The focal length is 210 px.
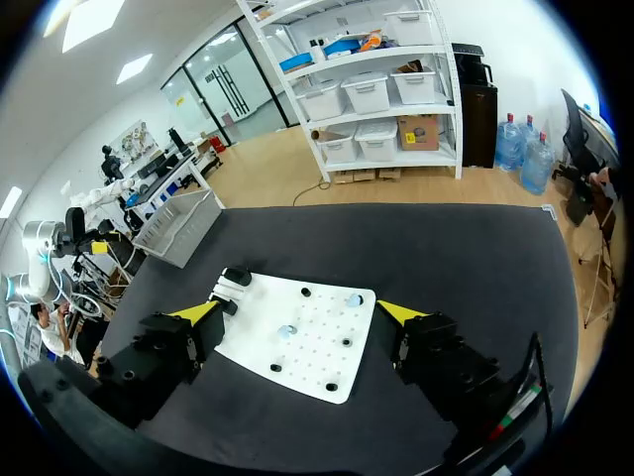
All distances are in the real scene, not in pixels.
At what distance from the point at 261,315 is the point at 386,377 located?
20.5cm

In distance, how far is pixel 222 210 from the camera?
0.605 metres

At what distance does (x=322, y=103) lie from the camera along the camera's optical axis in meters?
1.264

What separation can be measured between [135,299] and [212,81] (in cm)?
416.5

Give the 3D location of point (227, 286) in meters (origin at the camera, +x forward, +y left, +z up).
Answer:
(0.374, 0.148, -0.105)

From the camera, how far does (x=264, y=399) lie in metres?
0.213

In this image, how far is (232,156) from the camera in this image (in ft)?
11.789

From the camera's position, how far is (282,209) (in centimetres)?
48.4

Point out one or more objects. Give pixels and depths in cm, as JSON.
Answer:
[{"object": "white board", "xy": [318, 367], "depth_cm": 22.2}]

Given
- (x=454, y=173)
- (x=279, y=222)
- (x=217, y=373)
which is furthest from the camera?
(x=454, y=173)

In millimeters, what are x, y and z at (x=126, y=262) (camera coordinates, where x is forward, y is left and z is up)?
(1431, 1684, -292)

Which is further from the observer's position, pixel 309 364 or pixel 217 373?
pixel 217 373

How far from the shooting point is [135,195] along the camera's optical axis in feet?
5.444

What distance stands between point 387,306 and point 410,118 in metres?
1.588

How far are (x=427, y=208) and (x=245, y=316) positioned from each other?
0.361 metres

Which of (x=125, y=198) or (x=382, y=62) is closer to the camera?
(x=382, y=62)

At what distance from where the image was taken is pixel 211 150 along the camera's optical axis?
384.9 cm

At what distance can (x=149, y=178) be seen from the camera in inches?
66.78
